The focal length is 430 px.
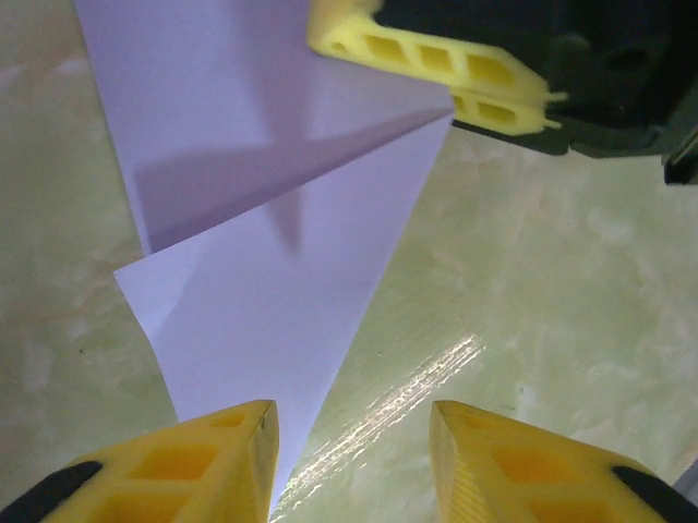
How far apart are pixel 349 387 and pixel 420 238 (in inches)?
2.38

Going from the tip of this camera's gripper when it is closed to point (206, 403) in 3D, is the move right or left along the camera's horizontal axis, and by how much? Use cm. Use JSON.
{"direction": "left", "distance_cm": 4.5}

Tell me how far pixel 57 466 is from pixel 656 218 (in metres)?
0.252

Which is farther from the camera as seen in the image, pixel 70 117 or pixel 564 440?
pixel 70 117

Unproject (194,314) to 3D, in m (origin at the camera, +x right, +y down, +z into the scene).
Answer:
(-0.047, 0.016, 0.131)

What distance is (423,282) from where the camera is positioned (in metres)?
0.161

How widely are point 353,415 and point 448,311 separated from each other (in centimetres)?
5.2

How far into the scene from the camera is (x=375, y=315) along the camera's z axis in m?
0.154

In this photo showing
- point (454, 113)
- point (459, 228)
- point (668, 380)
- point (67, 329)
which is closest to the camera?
point (454, 113)

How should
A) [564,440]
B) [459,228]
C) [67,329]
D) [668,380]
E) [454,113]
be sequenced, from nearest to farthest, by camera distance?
1. [564,440]
2. [454,113]
3. [67,329]
4. [459,228]
5. [668,380]

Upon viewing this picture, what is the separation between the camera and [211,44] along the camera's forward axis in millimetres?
137

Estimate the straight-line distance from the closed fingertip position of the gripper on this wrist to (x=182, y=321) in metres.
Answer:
0.064

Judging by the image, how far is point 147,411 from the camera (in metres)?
0.130

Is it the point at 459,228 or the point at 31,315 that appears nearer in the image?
the point at 31,315

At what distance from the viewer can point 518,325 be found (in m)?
0.171

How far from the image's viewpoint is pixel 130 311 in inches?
5.16

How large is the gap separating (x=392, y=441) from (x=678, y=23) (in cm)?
13.7

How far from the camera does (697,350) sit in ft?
0.650

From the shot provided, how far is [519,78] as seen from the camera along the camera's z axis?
8.0 cm

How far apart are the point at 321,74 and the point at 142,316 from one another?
0.296ft

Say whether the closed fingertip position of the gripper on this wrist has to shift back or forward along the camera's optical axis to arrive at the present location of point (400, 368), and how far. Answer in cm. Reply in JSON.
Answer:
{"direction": "forward", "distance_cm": 6.0}

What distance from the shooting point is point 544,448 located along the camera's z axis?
0.070 m

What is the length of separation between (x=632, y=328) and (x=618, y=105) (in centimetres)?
14.3

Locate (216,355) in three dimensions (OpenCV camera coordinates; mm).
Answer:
(-40, 29, 131)

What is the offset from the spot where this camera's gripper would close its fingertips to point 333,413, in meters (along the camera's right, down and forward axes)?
(-0.007, 0.022, 0.051)

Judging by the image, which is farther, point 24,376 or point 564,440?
point 24,376

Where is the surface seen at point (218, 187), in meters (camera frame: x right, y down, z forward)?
(-0.042, -0.023, 0.136)
